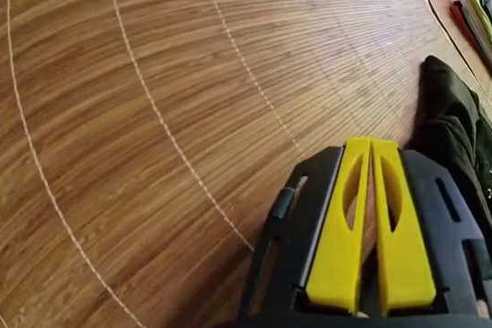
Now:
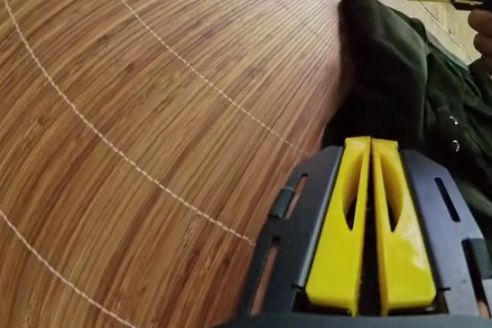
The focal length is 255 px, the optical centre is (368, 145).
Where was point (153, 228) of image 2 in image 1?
[279, 161]
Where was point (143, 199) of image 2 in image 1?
[278, 139]
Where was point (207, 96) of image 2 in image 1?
[332, 94]
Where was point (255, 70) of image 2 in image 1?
[362, 90]
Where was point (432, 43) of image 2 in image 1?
[481, 114]
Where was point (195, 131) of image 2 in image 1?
[321, 113]
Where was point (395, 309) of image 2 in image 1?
on the gripper
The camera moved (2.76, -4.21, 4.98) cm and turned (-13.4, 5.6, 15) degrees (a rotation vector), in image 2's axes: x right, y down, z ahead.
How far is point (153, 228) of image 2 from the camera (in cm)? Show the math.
Match in image 1: (279, 161)
Lens distortion: too large to triangulate
Depth ≈ 8.0 cm
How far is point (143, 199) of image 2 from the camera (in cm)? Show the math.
Match in image 1: (278, 139)
Lens distortion: too large to triangulate
Depth ≈ 8.1 cm
